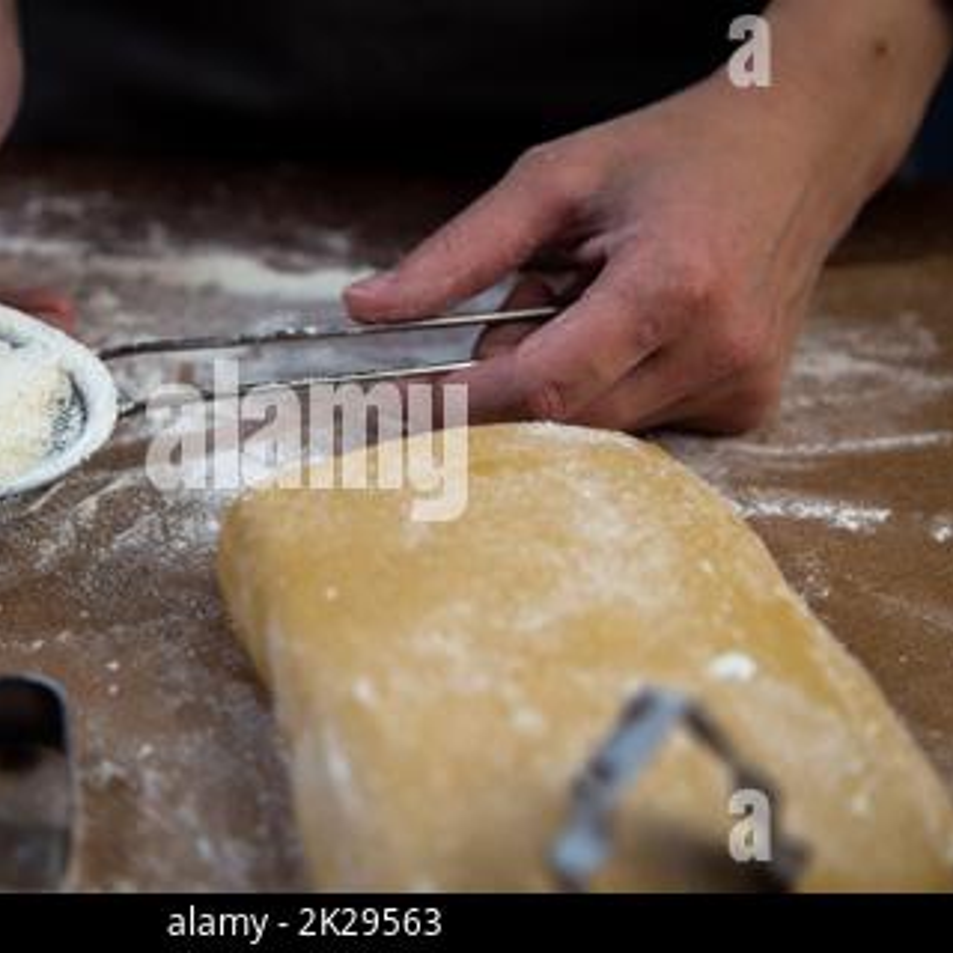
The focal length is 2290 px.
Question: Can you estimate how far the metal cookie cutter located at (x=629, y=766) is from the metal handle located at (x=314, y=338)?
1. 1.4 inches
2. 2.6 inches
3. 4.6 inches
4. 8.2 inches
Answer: 4

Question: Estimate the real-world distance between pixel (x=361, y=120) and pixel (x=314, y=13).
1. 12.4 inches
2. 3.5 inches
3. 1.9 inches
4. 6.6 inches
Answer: 3

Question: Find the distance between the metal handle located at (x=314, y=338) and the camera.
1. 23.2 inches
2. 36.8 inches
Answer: 1

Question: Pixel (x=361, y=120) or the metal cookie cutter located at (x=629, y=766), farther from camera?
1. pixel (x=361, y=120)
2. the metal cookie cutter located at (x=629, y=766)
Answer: 1

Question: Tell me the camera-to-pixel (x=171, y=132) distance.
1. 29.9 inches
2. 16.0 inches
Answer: 1

